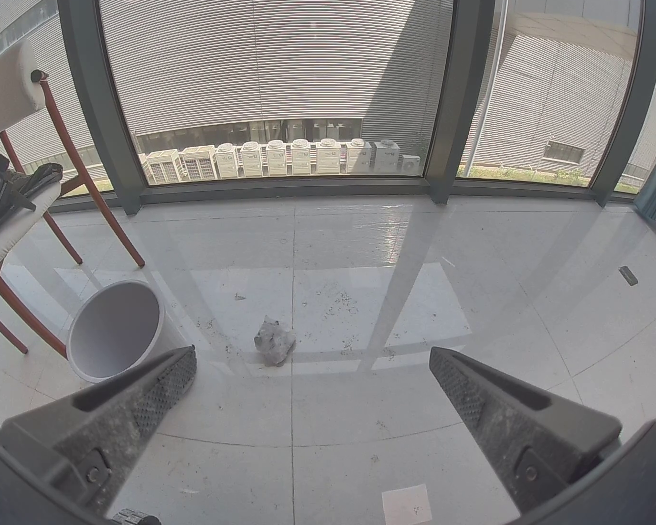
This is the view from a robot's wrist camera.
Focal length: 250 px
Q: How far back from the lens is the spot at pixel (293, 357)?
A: about 21.9 inches
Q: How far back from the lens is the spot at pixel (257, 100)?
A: about 29.4 inches
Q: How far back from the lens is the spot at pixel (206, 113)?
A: about 29.9 inches
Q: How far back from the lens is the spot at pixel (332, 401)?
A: about 19.5 inches
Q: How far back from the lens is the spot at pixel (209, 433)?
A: about 17.1 inches
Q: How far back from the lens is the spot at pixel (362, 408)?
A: about 19.1 inches
